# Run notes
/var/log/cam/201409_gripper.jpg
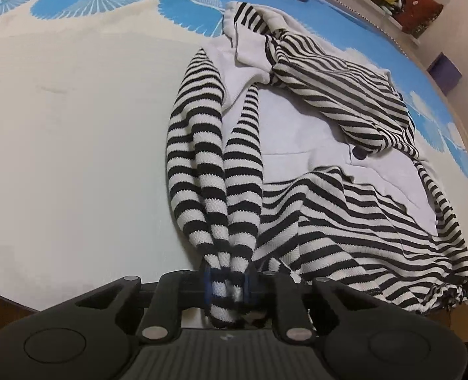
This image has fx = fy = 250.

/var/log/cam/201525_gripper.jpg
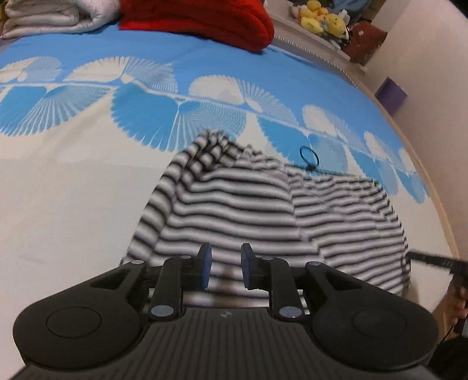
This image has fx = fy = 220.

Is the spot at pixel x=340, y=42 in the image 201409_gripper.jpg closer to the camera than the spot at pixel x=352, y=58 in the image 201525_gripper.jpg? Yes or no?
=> Yes.
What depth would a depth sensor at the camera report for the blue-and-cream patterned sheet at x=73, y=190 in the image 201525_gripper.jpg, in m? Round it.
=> 0.23 m.
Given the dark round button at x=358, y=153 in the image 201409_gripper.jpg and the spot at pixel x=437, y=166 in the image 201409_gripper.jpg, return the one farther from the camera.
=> The spot at pixel x=437, y=166 in the image 201409_gripper.jpg.
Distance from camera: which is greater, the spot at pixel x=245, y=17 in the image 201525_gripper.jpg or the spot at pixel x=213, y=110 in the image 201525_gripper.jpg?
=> The spot at pixel x=245, y=17 in the image 201525_gripper.jpg.
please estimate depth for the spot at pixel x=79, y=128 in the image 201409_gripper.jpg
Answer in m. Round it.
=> 0.19 m.
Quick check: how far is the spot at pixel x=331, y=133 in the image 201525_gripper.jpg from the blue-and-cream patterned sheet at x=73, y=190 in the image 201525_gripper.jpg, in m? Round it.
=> 0.61 m.
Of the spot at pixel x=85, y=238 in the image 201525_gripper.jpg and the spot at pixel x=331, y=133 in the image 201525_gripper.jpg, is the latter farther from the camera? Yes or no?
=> Yes.
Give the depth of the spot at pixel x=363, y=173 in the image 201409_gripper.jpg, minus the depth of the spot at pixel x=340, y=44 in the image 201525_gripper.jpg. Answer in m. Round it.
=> -0.88 m.
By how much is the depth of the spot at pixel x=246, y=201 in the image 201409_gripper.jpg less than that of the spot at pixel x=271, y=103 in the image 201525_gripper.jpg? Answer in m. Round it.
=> 0.34 m.
